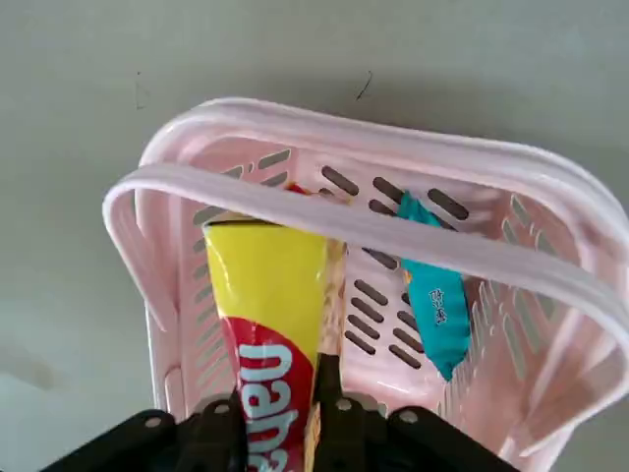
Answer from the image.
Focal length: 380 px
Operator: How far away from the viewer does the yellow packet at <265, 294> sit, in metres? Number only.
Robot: 0.102
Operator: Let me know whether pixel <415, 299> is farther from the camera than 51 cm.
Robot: no
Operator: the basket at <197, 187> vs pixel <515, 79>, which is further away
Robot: pixel <515, 79>
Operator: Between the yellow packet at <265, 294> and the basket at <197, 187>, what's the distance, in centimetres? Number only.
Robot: 4.0
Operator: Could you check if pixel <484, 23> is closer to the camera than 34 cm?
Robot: yes
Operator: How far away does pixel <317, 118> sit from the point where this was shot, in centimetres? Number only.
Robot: 14.2
